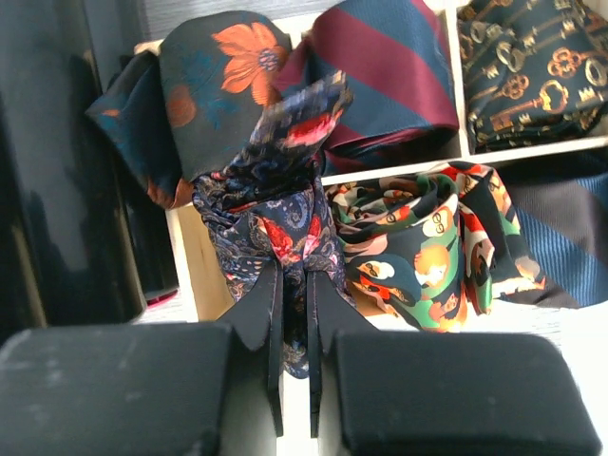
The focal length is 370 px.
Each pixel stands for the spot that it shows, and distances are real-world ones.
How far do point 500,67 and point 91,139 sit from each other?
7.11 inches

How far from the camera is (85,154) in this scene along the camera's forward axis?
0.15m

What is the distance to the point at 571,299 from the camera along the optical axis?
0.17 meters

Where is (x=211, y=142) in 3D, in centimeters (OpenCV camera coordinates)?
(-4.3, -3.9, 16.9)

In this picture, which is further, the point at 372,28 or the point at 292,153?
the point at 372,28

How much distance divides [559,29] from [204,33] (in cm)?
15.1

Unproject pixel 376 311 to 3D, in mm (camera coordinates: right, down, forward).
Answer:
(38, 45, 198)

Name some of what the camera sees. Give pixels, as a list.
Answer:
- tie (285, 180)

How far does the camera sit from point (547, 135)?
16.8 centimetres

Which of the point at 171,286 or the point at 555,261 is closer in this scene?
the point at 555,261

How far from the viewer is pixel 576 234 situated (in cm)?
16.4

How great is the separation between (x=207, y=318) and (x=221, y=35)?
0.470ft

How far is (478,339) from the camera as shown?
0.03 metres

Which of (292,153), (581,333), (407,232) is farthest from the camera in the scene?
(581,333)

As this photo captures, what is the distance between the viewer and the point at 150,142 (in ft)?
0.57

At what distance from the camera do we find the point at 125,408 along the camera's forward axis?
3.0cm

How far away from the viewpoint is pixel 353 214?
18.5 centimetres

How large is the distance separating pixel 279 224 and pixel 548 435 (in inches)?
3.82
